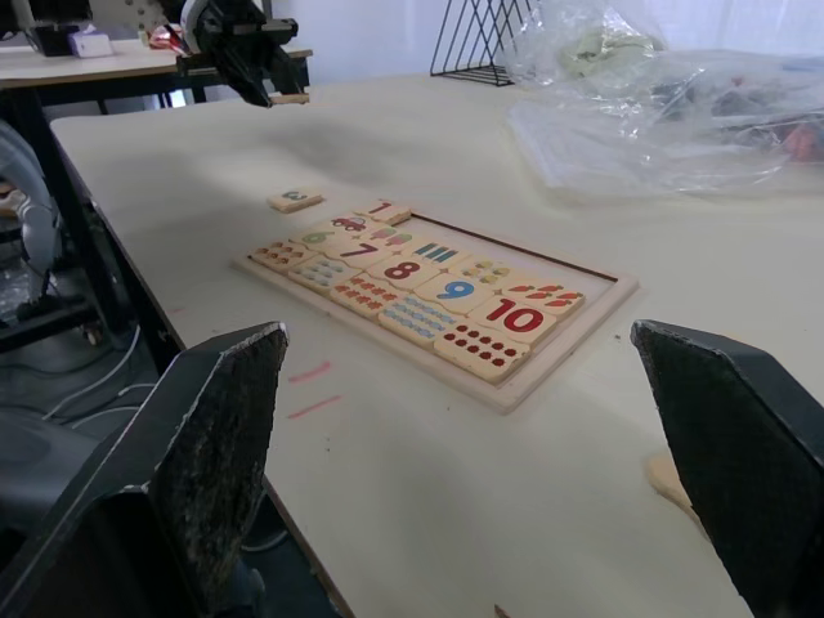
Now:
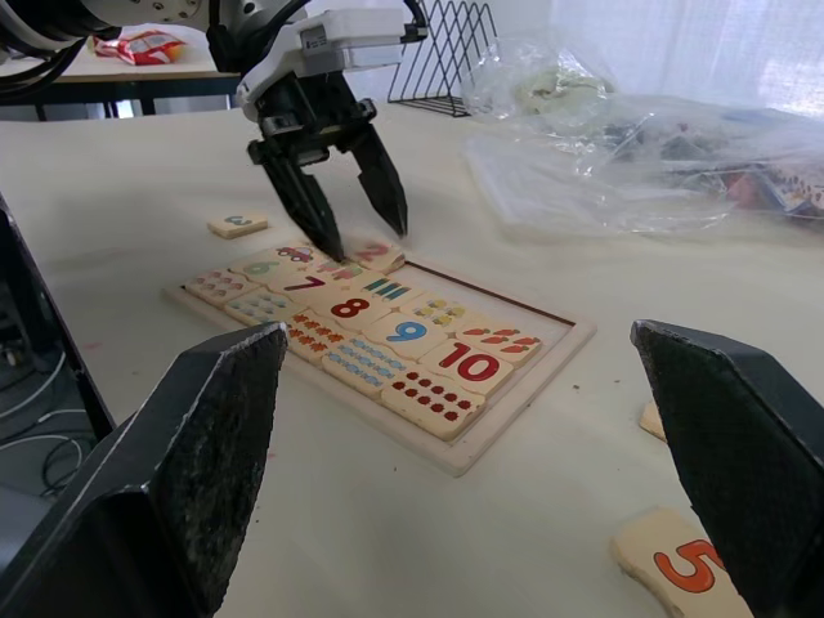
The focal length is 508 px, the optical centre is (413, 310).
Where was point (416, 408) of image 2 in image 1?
[466, 356]
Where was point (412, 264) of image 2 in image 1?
[459, 229]
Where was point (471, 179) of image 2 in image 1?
[515, 147]
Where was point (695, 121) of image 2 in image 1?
[751, 74]
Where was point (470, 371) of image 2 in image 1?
[516, 323]
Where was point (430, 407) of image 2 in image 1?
[479, 355]
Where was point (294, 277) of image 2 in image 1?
[349, 245]
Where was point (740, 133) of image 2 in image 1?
[800, 82]
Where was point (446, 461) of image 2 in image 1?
[494, 401]
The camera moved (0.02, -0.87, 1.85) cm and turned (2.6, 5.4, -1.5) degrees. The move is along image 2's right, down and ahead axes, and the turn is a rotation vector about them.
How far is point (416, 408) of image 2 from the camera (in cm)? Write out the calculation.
Same point in image 1: (466, 356)
Lens distortion: small
Without the rotation = (466, 356) rotated by (-2.6, -5.4, 1.5) degrees = (417, 380)
Disparity in y = 380 - 408 = -28 px
Pixels from centre = 380 - 310 = 70 px
Depth = (focal length × move down - pixels from centre × move ahead) / disparity = (508 × (-0.87) - 70 × 1.85) / (-28) = (-441.96 - 129.5) / (-28) = -571.46 / (-28) = 20.4 cm
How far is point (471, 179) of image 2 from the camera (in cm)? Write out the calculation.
Same point in image 1: (515, 147)
Lens distortion: small
Without the rotation = (515, 147) rotated by (-2.6, -5.4, 1.5) degrees = (469, 176)
Disparity in y = 176 - 179 = -3 px, too small to triangulate
Depth by eye ≈ 48.8 cm
